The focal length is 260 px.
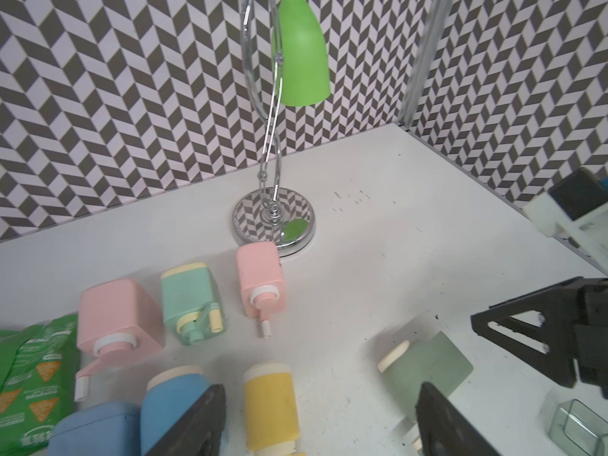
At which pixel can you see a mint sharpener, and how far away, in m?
(190, 300), 0.271 m

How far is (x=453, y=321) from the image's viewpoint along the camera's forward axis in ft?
1.20

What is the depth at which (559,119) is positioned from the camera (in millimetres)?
490

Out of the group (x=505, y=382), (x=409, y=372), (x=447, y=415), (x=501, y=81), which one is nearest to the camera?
(x=447, y=415)

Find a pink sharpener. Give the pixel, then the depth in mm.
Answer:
(119, 316), 263 mm

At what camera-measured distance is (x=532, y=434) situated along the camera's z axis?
28.4 centimetres

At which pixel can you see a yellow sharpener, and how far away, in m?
(268, 402), 0.225 m

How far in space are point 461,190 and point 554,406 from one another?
0.38 m

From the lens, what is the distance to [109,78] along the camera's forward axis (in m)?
0.37

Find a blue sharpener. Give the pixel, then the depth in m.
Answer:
[169,399], 0.212 m

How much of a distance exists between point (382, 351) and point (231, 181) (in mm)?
403

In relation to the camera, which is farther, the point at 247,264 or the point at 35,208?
the point at 35,208

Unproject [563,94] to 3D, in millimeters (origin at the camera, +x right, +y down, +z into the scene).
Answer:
(469, -228, 477)

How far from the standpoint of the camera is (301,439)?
10.53 inches

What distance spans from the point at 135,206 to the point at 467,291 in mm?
584

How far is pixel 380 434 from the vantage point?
27.5 cm

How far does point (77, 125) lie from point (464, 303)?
0.64 metres

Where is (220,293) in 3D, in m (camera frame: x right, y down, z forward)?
(-0.121, 0.090, 0.368)

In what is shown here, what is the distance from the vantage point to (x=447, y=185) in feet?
1.88

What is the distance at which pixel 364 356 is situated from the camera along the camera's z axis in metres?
0.33

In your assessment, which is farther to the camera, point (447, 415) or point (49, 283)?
point (49, 283)
